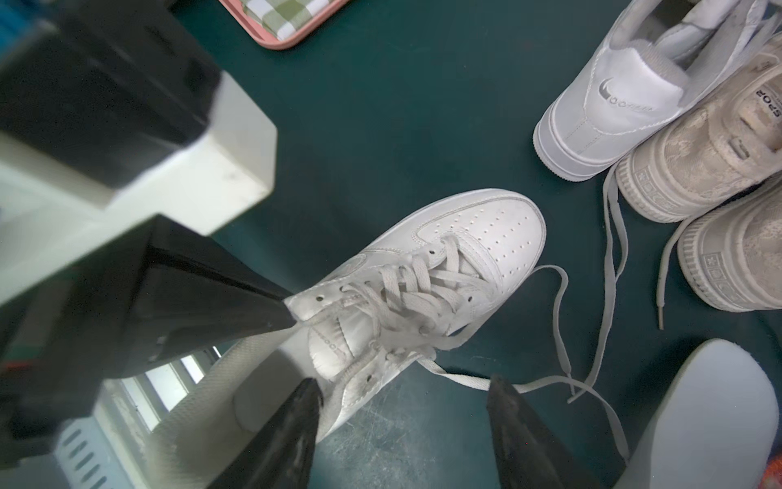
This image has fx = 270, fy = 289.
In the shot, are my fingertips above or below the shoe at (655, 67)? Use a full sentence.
The fingertips appear below the shoe at (655, 67) in the shot.

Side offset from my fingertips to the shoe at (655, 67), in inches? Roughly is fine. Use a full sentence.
To be in line with the shoe at (655, 67), the fingertips should slide 6 in right.

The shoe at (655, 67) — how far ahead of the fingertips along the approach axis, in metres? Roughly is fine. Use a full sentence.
For the fingertips to be even with the shoe at (655, 67), the arm must advance 0.13 m.

